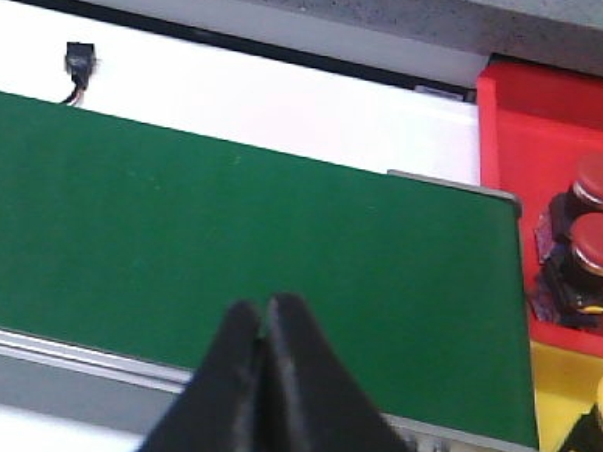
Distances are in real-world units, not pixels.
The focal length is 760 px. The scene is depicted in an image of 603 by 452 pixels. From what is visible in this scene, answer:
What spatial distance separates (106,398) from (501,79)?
38.2 cm

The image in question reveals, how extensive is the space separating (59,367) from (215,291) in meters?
0.078

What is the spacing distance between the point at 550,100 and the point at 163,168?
0.328m

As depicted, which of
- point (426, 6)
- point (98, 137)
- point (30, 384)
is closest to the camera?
point (30, 384)

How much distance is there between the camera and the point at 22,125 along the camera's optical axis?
0.418 m

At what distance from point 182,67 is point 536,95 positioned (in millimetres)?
274

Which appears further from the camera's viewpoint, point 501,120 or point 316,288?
point 501,120

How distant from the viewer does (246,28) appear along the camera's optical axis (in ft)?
1.950

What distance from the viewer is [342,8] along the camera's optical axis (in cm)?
55.5

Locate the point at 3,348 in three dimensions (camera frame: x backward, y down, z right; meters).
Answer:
(-0.347, 0.055, -0.134)

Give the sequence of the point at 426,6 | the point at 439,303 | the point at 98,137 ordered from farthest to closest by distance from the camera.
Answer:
the point at 426,6
the point at 98,137
the point at 439,303

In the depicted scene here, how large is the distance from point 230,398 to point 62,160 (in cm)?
34.8

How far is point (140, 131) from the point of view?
43.0 centimetres

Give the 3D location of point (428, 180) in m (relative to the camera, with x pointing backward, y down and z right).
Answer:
(-0.444, -0.026, 0.073)

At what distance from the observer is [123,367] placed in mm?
346

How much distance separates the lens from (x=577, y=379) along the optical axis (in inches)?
17.45

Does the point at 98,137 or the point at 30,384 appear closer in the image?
the point at 30,384

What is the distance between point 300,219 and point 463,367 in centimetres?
10.9

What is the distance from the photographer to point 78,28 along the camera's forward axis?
592 mm

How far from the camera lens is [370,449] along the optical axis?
0.077m

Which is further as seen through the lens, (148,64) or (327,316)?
(148,64)

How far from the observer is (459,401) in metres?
0.359

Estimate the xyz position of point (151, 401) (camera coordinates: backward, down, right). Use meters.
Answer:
(-0.361, 0.080, -0.069)
